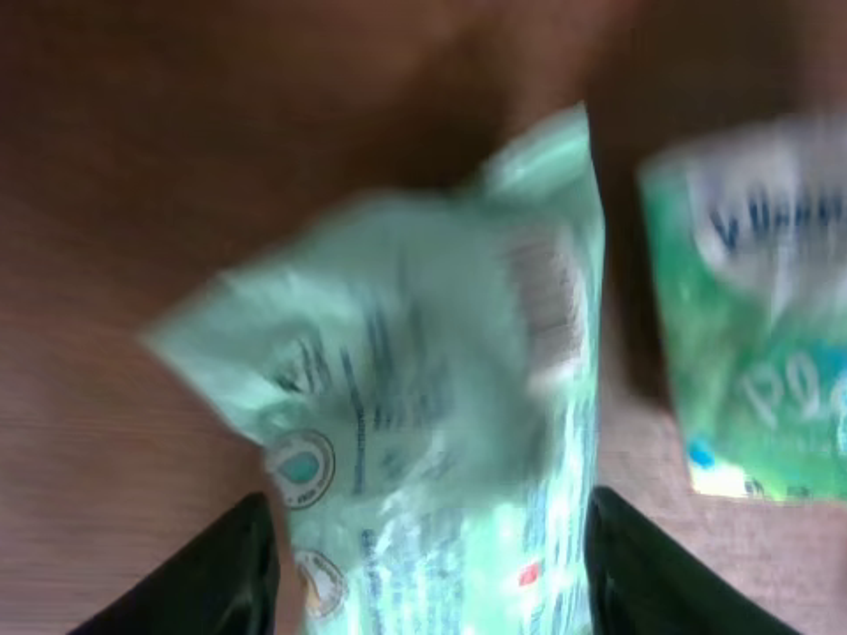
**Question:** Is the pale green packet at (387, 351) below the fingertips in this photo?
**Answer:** no

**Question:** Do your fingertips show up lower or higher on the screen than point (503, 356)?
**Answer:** lower

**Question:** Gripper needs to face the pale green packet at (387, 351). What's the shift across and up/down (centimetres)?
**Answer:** left 0.7 cm and up 2.6 cm

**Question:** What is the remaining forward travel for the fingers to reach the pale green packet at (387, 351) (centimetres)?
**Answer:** 1.2 cm

